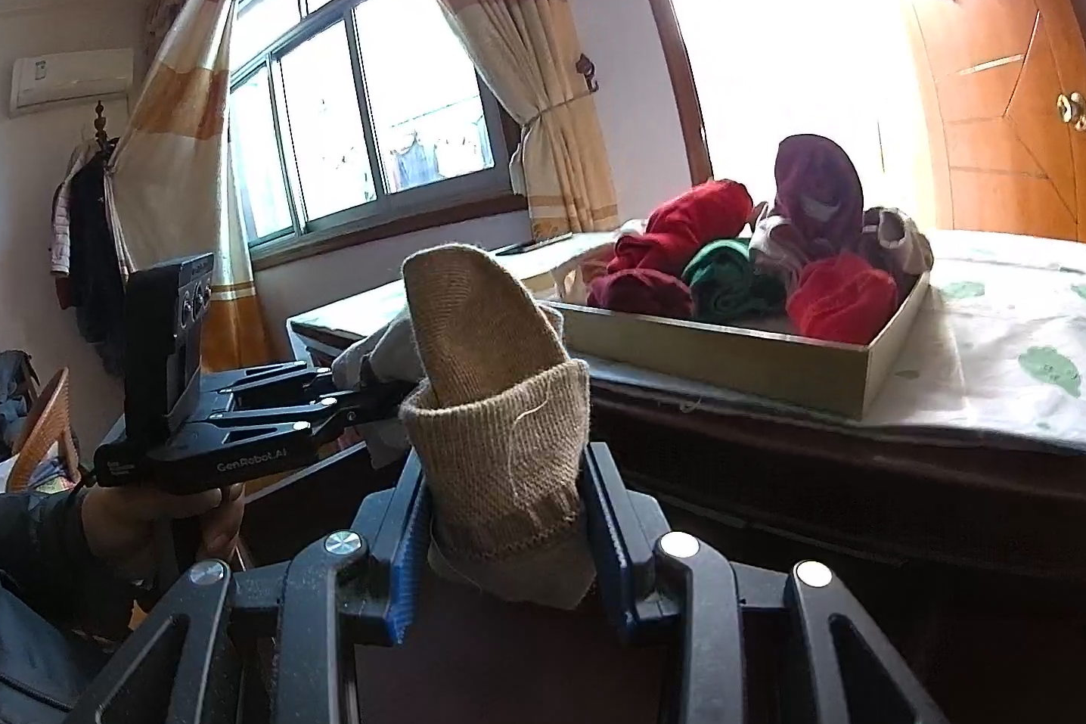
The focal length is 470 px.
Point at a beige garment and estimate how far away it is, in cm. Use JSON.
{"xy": [494, 420], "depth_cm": 9.2}
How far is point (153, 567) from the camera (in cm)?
18.7
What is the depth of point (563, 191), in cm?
124.3
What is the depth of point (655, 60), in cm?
109.5
